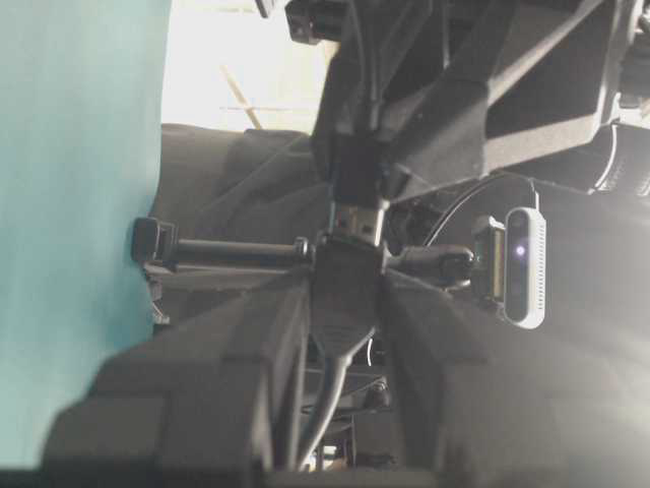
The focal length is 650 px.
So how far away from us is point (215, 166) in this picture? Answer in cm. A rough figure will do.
97 cm

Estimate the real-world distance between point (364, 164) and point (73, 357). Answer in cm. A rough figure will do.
35 cm

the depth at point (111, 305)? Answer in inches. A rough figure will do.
19 in

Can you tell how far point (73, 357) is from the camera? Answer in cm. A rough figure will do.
44 cm

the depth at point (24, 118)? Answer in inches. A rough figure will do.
14 in

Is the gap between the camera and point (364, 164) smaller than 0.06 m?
no

